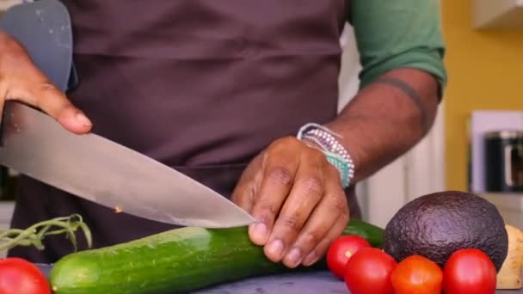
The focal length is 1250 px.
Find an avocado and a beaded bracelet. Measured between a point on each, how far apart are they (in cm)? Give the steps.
Avocado: at (446, 228), depth ≈ 98.4 cm
Beaded bracelet: at (329, 149), depth ≈ 121.4 cm
Offset in the image plane ≈ 10.1 cm
Depth offset = 121.4 - 98.4 = 23.0 cm
Straight-line distance = sqrt(offset in the image plane^2 + depth offset^2) = sqrt(10.1^2 + 23.0^2) = 25.1 cm
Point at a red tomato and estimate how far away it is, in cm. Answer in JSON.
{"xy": [343, 253], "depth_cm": 105.0}
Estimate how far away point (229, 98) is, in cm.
127.9
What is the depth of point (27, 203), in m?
1.327
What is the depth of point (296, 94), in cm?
130.3
